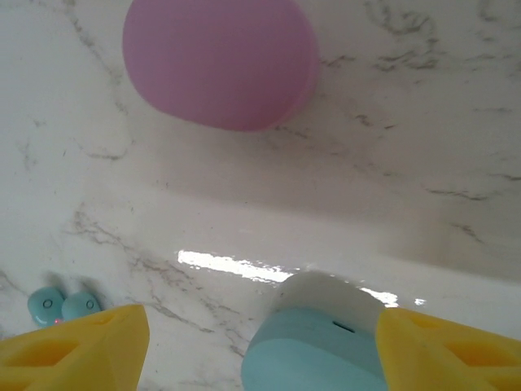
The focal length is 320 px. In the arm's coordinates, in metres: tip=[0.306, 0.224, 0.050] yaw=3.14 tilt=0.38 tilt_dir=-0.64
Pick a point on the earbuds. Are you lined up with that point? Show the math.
Earbuds: pixel (63, 304)
Where the gripper would land: (291, 266)
Offset right in the image ≈ -0.110 m
Offset up in the image ≈ -0.030 m
Image right, in the arm's axes = (cos(yaw), sin(yaw)) = (cos(3.14), sin(3.14)) = (-1.000, 0.002)
Image up, in the arm's axes = (-sin(yaw), cos(yaw)) = (-0.002, -1.000)
Move = offset right × image right + offset up × image up = -0.110 × (-1.000, 0.002) + (-0.030) × (-0.002, -1.000) = (0.110, 0.030) m
New position = tip + move = (0.306, 0.224) + (0.110, 0.030) = (0.416, 0.254) m
Length of the move = √(0.110² + 0.030²) = 0.114 m
Lined up (within 0.02 m)? 0.114 ≥ 0.02, so no
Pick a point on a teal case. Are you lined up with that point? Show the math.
Teal case: pixel (321, 346)
Where the gripper would land: (291, 266)
Offset right in the image ≈ 0.015 m
Offset up in the image ≈ -0.020 m
Image right, in the arm's axes = (cos(yaw), sin(yaw)) = (cos(3.14), sin(3.14)) = (-1.000, 0.002)
Image up, in the arm's axes = (-sin(yaw), cos(yaw)) = (-0.002, -1.000)
Move = offset right × image right + offset up × image up = 0.015 × (-1.000, 0.002) + (-0.020) × (-0.002, -1.000) = (-0.015, 0.020) m
New position = tip + move = (0.306, 0.224) + (-0.015, 0.020) = (0.291, 0.244) m
Length of the move = √((-0.015)² + 0.020²) = 0.025 m
Lined up (within 0.02 m)? 0.025 ≥ 0.02, so no
